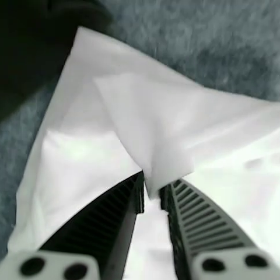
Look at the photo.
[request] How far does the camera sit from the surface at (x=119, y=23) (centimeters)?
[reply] 14
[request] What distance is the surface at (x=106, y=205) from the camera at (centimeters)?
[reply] 11
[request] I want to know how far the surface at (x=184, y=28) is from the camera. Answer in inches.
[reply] 5
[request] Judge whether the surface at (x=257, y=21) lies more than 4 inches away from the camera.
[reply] Yes
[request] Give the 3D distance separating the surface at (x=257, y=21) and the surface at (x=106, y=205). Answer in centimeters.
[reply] 12
